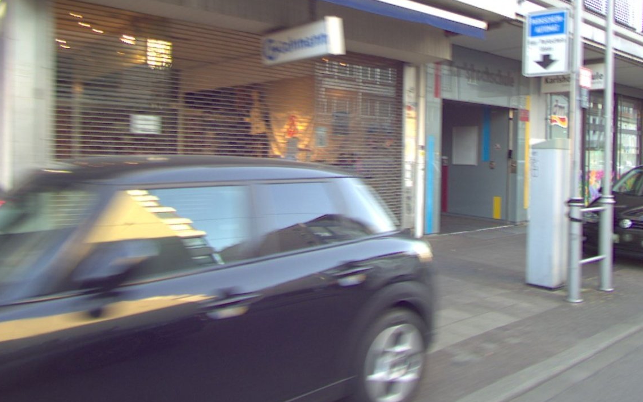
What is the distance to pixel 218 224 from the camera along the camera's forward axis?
3987mm

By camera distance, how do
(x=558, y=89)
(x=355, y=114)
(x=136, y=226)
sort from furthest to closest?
(x=558, y=89), (x=355, y=114), (x=136, y=226)

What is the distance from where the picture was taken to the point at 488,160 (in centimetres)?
1280

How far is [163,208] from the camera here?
3.32 metres

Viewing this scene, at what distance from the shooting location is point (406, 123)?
952cm

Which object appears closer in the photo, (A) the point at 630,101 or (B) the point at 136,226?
(B) the point at 136,226

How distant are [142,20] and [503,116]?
8624mm

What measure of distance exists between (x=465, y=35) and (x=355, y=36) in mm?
3134

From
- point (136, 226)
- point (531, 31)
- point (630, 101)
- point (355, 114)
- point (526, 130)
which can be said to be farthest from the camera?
point (630, 101)

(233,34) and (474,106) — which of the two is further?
(474,106)

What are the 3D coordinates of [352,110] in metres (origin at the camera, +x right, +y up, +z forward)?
(0.57, 1.63, 10.50)

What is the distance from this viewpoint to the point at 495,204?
12736 millimetres

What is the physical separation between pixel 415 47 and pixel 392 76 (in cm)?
122

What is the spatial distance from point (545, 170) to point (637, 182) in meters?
3.02

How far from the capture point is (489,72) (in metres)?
11.2

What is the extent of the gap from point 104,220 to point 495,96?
9597 mm

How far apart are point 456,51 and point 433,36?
175 centimetres

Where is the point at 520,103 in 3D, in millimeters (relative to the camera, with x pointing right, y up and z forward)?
(4193, 2005, 12107)

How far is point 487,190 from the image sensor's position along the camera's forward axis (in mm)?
12855

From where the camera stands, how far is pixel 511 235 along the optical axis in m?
10.6

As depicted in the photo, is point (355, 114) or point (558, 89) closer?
point (355, 114)

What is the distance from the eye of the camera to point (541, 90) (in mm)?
12710

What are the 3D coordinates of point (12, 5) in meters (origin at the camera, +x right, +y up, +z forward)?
(-3.07, 1.86, 5.29)
